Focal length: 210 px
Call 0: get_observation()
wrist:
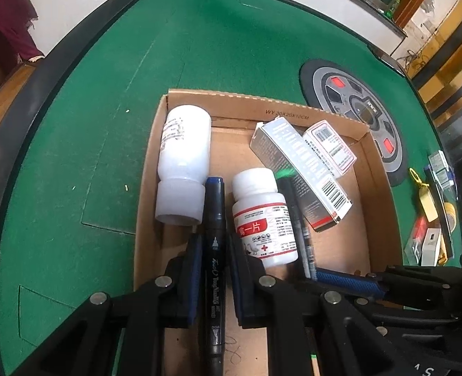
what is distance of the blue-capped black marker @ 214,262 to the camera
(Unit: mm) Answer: 110
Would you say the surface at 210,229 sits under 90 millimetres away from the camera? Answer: no
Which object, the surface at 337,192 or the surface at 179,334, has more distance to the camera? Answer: surface at 337,192
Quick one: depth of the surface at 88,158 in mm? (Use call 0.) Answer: 134
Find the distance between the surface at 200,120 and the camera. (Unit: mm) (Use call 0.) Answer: 134
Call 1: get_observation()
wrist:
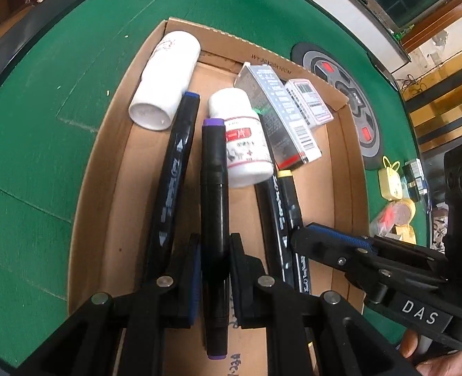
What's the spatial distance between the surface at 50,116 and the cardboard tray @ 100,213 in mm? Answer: 77
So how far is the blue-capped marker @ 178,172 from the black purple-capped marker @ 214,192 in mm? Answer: 23
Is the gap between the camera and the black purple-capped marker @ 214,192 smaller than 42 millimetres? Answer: no
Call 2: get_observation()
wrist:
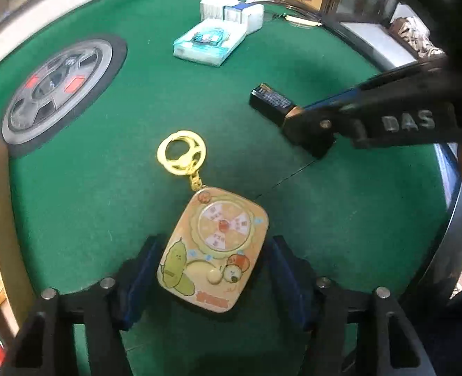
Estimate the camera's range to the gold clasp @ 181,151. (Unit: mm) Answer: 136
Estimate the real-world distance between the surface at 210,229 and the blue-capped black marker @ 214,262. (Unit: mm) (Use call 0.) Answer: 19
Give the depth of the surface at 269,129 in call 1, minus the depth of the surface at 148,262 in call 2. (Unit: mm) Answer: 58
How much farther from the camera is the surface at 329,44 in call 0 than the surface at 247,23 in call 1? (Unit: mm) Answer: 123
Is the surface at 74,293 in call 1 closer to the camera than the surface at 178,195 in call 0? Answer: yes
